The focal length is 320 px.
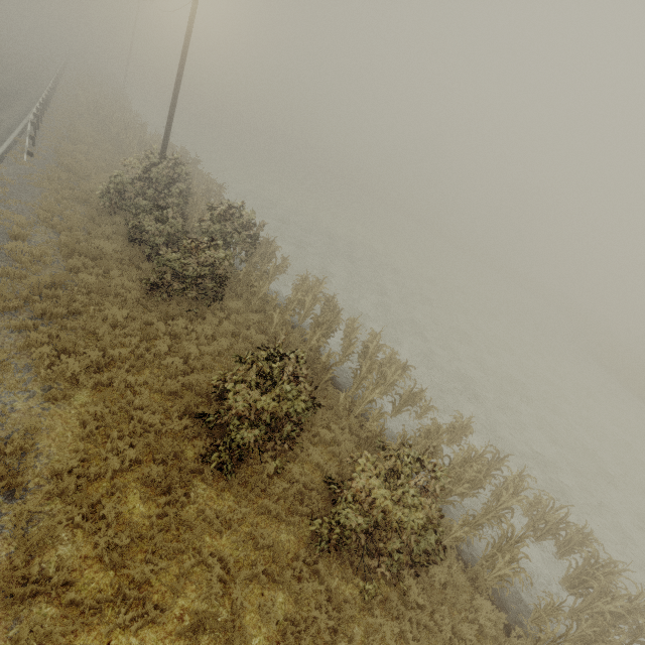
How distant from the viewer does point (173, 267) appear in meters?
11.4

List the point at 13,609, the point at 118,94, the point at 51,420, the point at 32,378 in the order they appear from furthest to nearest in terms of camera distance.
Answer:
1. the point at 118,94
2. the point at 32,378
3. the point at 51,420
4. the point at 13,609

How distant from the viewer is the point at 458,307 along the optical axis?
98.3 ft

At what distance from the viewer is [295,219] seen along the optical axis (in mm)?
31562

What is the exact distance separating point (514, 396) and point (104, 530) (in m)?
20.3

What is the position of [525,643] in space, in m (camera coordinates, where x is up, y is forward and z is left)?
(-6.77, 6.80, -4.28)

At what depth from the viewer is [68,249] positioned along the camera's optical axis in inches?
462

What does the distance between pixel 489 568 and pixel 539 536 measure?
121 inches

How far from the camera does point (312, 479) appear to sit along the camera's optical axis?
859 cm

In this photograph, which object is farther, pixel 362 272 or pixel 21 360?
pixel 362 272

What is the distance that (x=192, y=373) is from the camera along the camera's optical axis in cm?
1003

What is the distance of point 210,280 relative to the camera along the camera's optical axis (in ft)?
45.6

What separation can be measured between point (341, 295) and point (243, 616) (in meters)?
16.6

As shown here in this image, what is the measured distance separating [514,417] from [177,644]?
673 inches

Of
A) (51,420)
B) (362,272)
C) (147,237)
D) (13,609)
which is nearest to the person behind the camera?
(13,609)

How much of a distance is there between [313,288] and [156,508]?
9.87 meters

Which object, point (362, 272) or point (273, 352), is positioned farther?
point (362, 272)

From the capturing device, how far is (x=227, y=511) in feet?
23.6

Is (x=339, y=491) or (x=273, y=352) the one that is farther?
(x=273, y=352)

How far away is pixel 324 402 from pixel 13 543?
7384 mm
